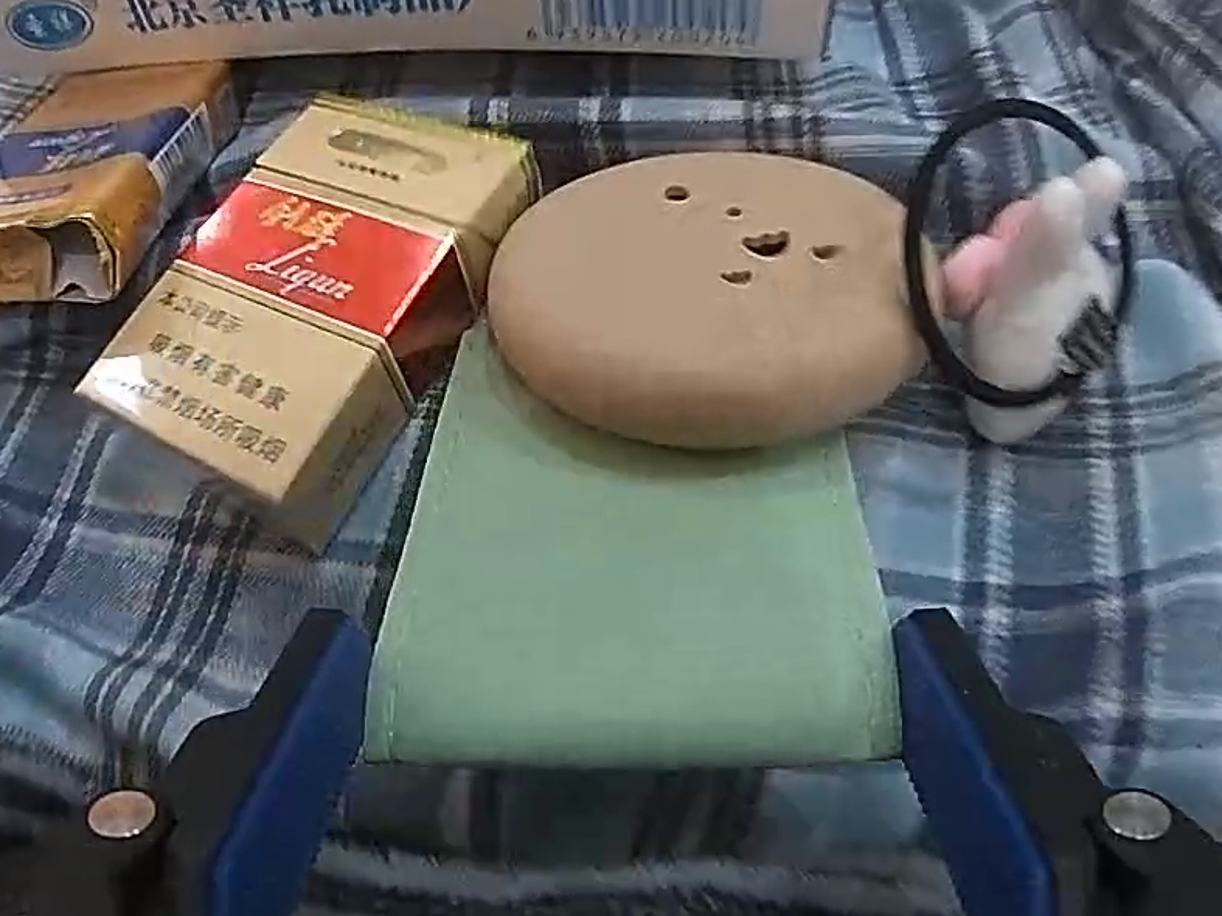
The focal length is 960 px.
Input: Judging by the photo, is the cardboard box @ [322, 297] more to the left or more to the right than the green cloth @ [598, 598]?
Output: Left
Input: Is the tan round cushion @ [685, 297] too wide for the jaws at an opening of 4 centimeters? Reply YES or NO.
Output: YES
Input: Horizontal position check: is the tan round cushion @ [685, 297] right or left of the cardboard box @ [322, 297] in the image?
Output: Right
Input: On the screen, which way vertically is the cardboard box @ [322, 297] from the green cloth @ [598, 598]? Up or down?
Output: Up
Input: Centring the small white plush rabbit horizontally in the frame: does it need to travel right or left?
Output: Left
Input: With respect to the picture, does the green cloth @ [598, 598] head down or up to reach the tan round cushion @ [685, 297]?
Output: Up
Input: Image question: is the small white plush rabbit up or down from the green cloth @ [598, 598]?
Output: Up
